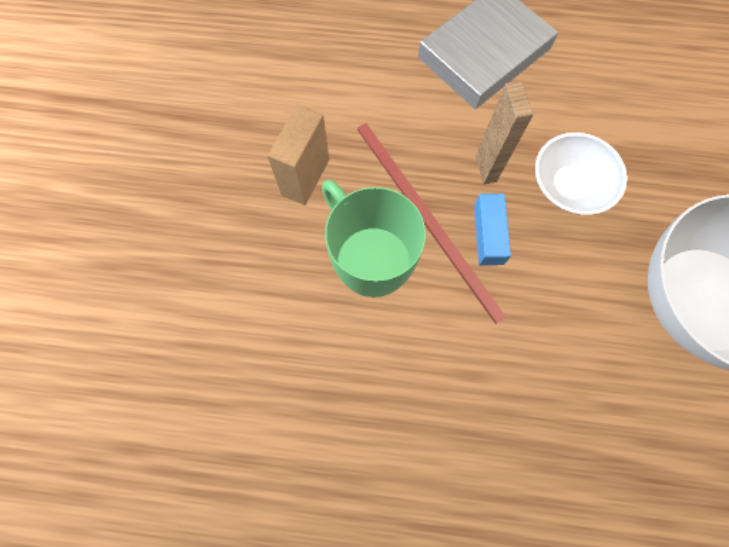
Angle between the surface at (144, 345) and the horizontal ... 0°
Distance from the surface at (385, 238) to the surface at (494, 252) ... 10.4 cm
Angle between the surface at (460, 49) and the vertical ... 90°
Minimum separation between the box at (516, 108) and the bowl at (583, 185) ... 3.2 cm
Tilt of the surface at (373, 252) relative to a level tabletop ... 0°
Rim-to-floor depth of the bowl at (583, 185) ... 2.1 cm
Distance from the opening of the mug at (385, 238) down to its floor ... 7.5 cm
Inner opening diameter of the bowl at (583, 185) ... 8.2 cm
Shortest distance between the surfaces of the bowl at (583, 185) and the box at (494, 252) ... 3.6 cm
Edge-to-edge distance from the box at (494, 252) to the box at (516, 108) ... 2.3 cm
